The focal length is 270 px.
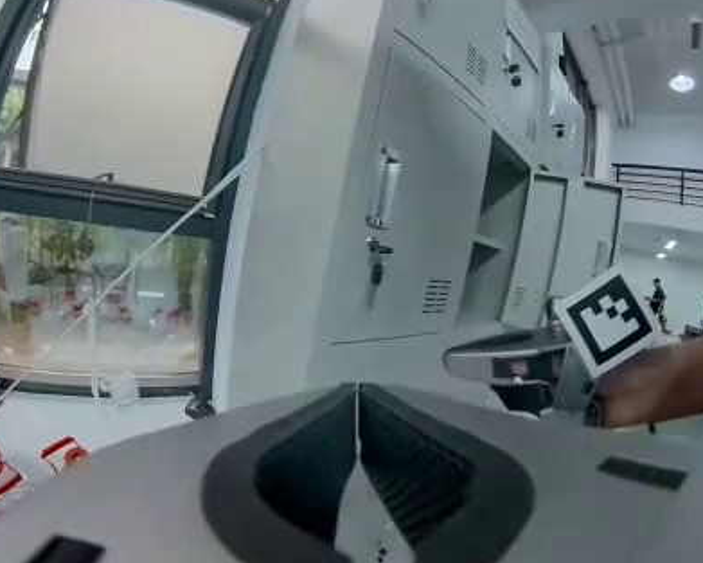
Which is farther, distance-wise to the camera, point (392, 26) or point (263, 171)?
point (263, 171)

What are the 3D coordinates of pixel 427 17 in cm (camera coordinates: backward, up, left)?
(-30.5, 41.6, -12.2)

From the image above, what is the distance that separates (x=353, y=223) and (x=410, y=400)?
0.853 feet

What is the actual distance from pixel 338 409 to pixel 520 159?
72.1cm

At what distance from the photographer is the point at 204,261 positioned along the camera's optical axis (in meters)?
0.923

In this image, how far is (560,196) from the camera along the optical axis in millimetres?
582

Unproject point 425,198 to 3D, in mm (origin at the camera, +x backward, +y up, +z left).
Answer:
(-392, 125, -113)

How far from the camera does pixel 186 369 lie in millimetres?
970

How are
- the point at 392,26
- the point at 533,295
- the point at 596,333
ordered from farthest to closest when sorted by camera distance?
the point at 533,295 → the point at 392,26 → the point at 596,333

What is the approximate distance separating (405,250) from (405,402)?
31.7cm

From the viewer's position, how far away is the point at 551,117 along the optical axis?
2.001 feet

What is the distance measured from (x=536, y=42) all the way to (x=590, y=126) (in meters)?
5.815

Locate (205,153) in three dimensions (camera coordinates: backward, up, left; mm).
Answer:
(-847, 453, 533)

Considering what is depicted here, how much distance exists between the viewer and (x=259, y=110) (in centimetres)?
75.4

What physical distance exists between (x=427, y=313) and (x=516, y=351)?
0.246 m

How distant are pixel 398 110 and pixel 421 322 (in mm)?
339

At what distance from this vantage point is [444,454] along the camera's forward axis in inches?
2.64

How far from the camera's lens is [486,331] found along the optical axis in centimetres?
63.6

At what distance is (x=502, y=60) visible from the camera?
43.8cm

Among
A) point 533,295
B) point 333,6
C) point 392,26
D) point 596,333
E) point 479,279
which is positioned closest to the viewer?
point 596,333

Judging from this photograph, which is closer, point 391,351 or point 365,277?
point 365,277

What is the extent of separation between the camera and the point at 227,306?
828 millimetres

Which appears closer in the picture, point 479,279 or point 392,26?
point 392,26
